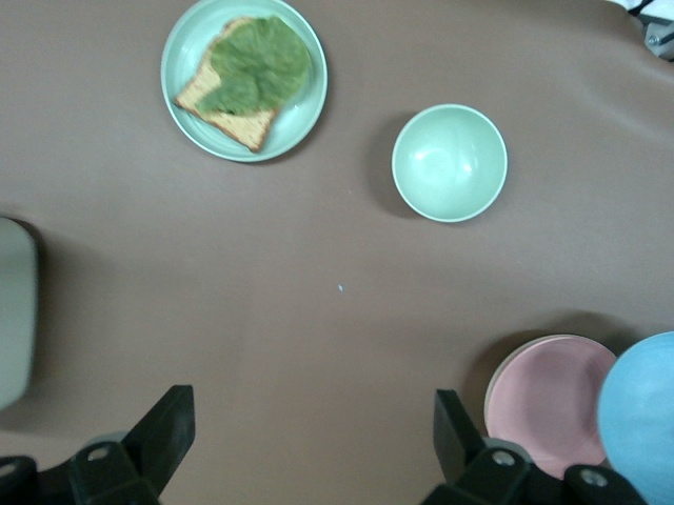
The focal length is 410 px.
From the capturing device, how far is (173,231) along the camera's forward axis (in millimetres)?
527

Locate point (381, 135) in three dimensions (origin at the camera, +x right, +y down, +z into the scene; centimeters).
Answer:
(5.3, -15.5, 51.9)

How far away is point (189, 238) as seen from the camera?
20.79 inches

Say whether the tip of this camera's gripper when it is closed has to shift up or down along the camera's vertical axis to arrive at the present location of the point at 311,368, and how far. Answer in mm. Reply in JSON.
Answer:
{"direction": "down", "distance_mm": 88}

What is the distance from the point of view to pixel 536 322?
54.8cm

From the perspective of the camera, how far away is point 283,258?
0.533 metres

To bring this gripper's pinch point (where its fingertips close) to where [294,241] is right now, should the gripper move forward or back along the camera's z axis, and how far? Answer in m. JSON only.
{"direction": "forward", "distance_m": 0.367}

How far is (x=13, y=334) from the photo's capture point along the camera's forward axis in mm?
488

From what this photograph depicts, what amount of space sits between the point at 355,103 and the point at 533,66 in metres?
0.231

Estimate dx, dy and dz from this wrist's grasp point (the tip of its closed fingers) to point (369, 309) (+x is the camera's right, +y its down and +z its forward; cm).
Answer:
(4.8, 0.8, 37.8)

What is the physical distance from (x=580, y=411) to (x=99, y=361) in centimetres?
64.8

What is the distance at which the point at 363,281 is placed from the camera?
1.765 ft

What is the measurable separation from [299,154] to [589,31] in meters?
0.397

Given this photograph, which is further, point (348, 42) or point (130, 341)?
point (130, 341)

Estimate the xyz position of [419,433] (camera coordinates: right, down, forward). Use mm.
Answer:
(109, 244, 560)

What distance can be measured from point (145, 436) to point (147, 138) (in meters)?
0.485

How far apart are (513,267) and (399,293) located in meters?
0.155

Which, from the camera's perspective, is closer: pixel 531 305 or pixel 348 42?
pixel 348 42

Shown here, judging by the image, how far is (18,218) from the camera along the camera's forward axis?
20.55 inches

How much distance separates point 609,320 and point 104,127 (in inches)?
27.94

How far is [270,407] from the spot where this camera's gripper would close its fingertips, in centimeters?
42.3

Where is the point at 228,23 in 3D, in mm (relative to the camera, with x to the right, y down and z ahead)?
(-135, -280, 485)

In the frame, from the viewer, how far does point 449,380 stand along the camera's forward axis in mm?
554

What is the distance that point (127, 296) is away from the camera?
53.4 centimetres
